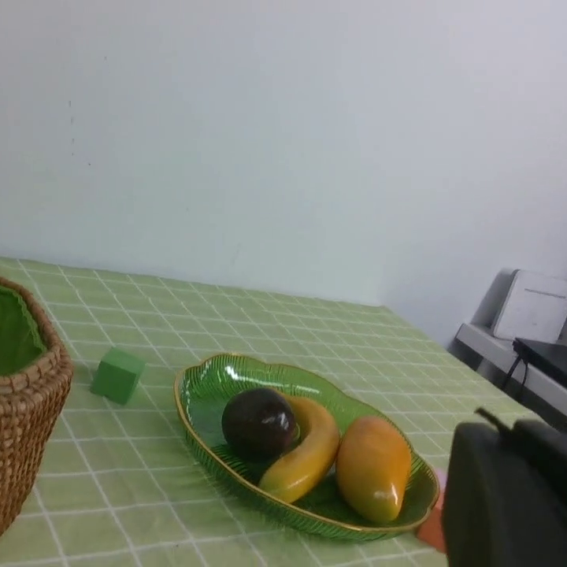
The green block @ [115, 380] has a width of 3.6 cm.
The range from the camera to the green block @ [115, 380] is 60.2 cm.
